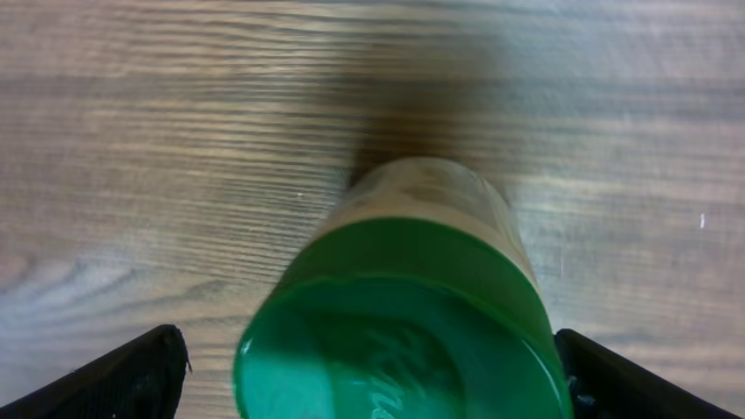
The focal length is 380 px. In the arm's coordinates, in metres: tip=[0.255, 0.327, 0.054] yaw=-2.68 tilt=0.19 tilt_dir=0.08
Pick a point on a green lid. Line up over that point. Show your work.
Green lid: pixel (399, 331)
Spot straight below the gripper: (397, 239)
Error right in the picture ≈ 0.009 m
Error up in the picture ≈ 0.023 m, ignoring height (the point only appears below the landing spot because of the viewpoint)
Picture right, in the arm's axes = (cos(yaw), sin(yaw)) = (cos(-2.68), sin(-2.68)) = (-0.895, -0.445)
Picture up, in the arm's axes = (-sin(yaw), cos(yaw)) = (0.445, -0.895)
Move = error right × picture right + error up × picture up = 0.009 × (-0.895, -0.445) + 0.023 × (0.445, -0.895) = (0.002, -0.025) m
Goal = tip + move = (0.255, 0.327) + (0.002, -0.025) = (0.257, 0.302) m
Length of the move = √(0.002² + (-0.025)²) = 0.025 m
Already lined up (within 0.02 m)? 0.025 ≥ 0.02, so no
